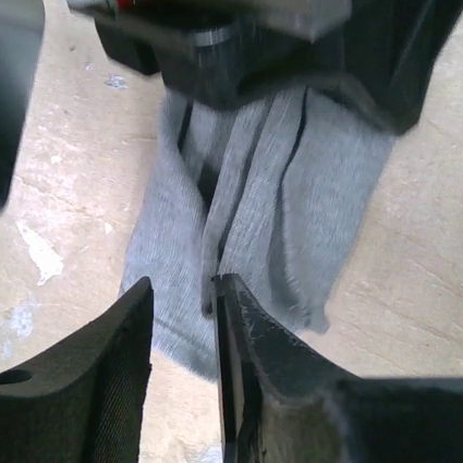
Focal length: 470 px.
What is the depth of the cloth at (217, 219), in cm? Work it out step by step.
True size ≈ 8.5 cm
Opposite edges: (145, 194), (342, 263)
Size in the image = √((342 − 145)² + (263 − 194)²) = 209 px
Depth = focal length × true size / size in the image = 470 × 8.5 / 209 = 19.1 cm
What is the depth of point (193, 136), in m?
0.185
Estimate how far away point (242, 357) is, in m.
0.086
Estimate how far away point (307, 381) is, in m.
0.072
